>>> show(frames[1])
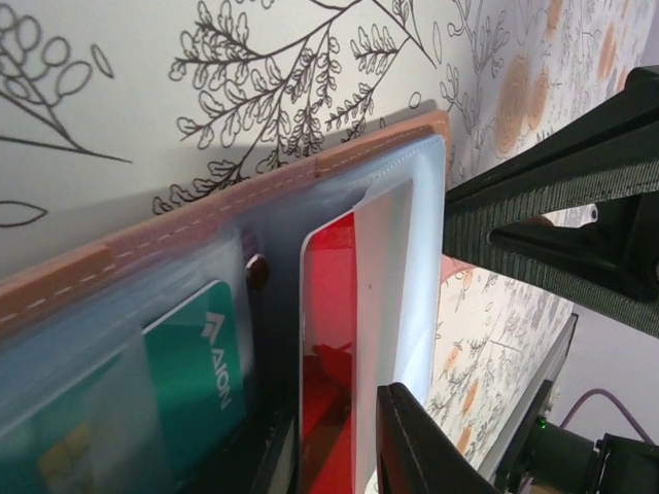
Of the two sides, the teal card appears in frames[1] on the left.
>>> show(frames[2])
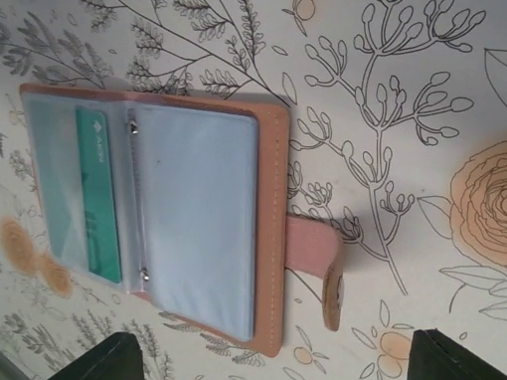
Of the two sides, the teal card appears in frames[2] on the left.
